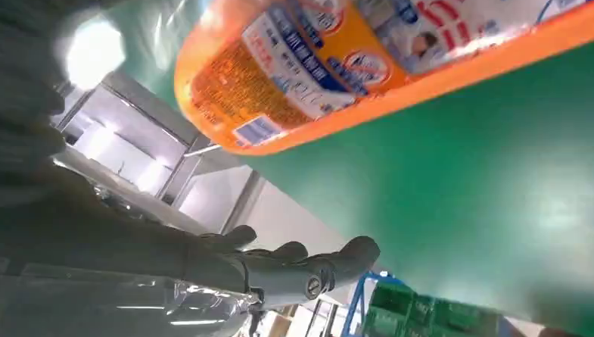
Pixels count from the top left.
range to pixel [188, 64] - 16.1 centimeters
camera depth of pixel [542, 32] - 8.2 centimeters
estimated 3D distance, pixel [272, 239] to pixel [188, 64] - 95.5 centimeters
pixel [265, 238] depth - 106.3 centimeters
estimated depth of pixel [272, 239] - 107.2 centimeters
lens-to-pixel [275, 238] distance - 107.7 centimeters
